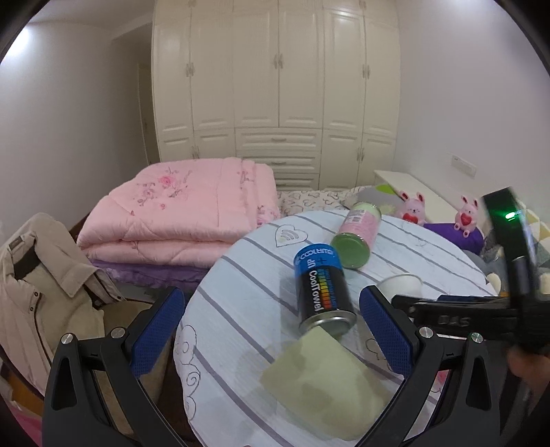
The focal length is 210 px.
<question>The point at 127,377 and the point at 372,263: which of them is farther from the lens?</question>
<answer>point at 372,263</answer>
<question>Check whether the distance from the camera to the point at 370,262 exceeds 20cm. True or false?</question>
<answer>true</answer>
<question>Distance of the point at 127,377 relative to the point at 283,202? [centimeters] Just the number.</question>
<answer>144</answer>
<question>From the camera, how far is the point at 283,202? [centimeters] Just the number.</question>
<answer>146</answer>
<question>The point at 390,189 is how far from the camera? [centimeters] Just the number.</question>
<answer>127</answer>
